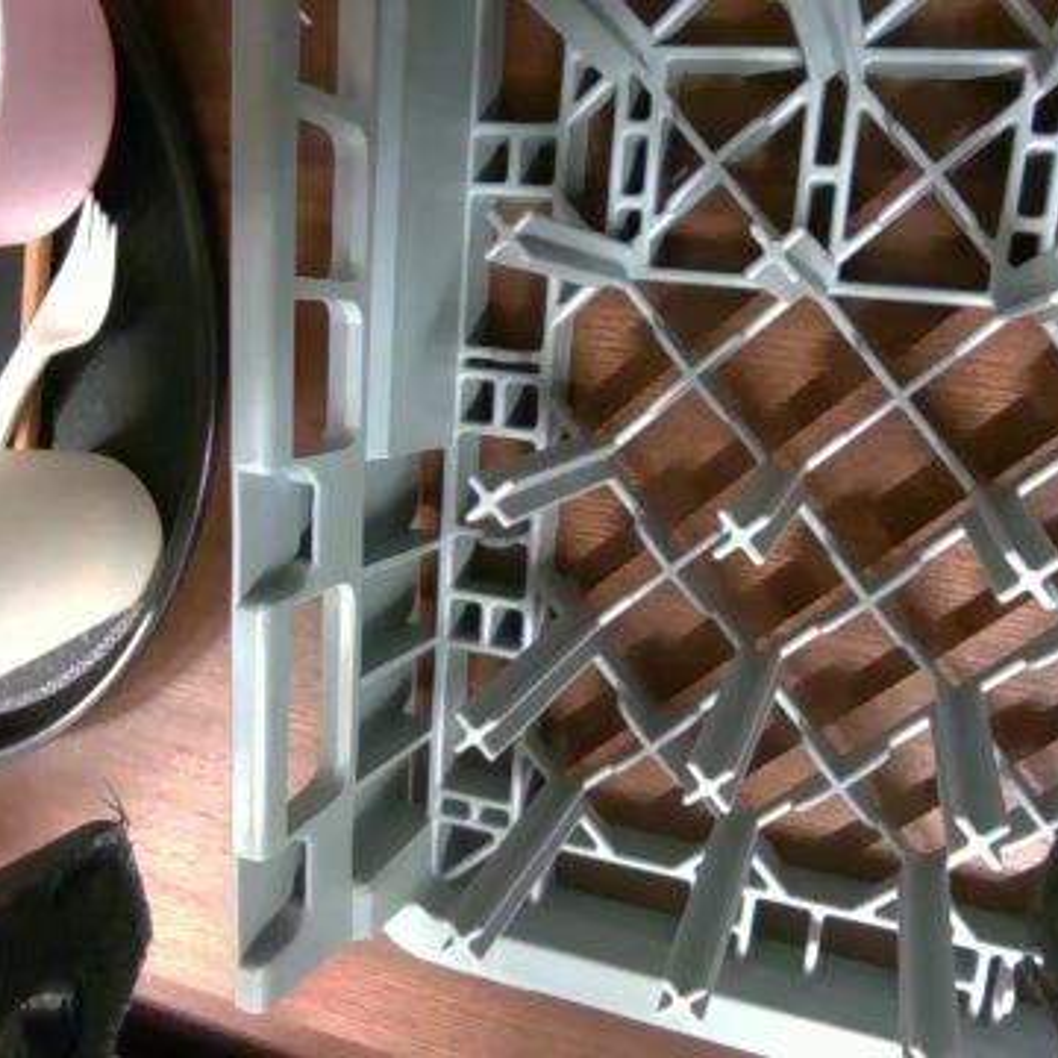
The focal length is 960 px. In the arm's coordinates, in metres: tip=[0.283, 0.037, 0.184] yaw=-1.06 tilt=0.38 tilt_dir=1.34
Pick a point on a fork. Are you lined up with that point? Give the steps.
Fork: at (74, 310)
Where the gripper would land: (783, 539)
Error right in the picture ≈ -0.239 m
Error up in the picture ≈ 0.067 m
Picture right, in the arm's axes = (cos(yaw), sin(yaw)) = (cos(-1.06), sin(-1.06)) = (0.489, -0.872)
Picture up, in the arm's axes = (-sin(yaw), cos(yaw)) = (0.872, 0.489)
Move = error right · picture right + error up · picture up = -0.239 · (0.489, -0.872) + 0.067 · (0.872, 0.489) = (-0.058, 0.241) m
New position = tip + move = (0.283, 0.037) + (-0.058, 0.241) = (0.225, 0.278) m
Distance to move = √((-0.058)² + 0.241²) = 0.248 m
Lined up (within 0.02 m)? 0.248 ≥ 0.02, so no
